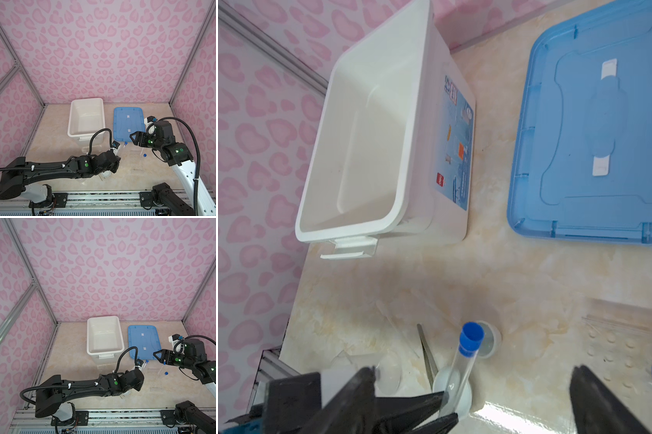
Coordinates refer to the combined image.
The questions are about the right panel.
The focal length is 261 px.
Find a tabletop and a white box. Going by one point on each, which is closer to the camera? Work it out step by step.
Tabletop: pixel (543, 273), depth ≈ 35.5 cm
White box: pixel (375, 132), depth ≈ 52.5 cm
Comparison: 35.5 < 52.5
Answer: tabletop
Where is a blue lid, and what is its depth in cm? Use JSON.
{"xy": [621, 132], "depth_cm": 33.9}
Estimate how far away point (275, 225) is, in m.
0.725
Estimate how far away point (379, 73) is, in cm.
48.6
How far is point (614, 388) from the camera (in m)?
0.283
